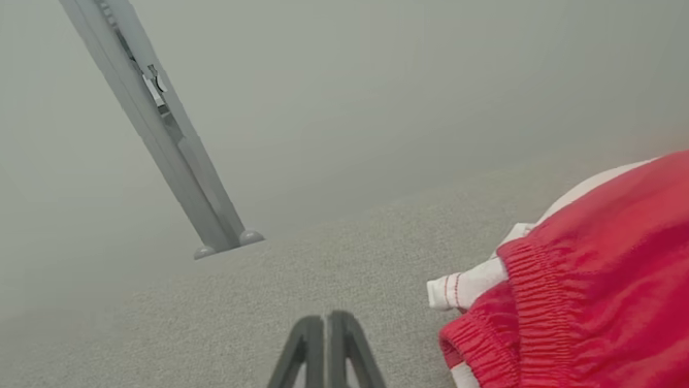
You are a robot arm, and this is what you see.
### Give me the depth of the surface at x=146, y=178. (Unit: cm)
approx. 73.3 cm

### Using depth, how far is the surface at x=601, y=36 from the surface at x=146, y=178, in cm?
approx. 61.8 cm

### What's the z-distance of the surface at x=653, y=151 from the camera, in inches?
approx. 15.8 in

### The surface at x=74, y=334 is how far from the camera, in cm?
approx. 41.3 cm

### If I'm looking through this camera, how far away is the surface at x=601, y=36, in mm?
approx. 655 mm

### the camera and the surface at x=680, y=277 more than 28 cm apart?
nope

